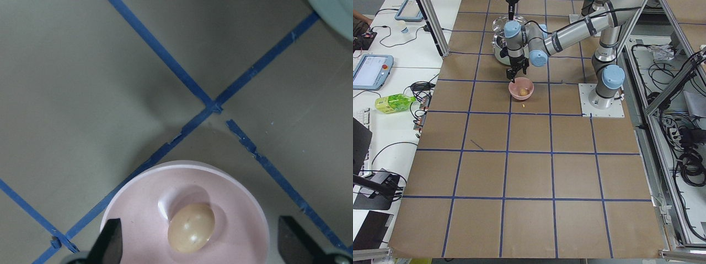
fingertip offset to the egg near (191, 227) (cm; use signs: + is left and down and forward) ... [+0, +4, +7]
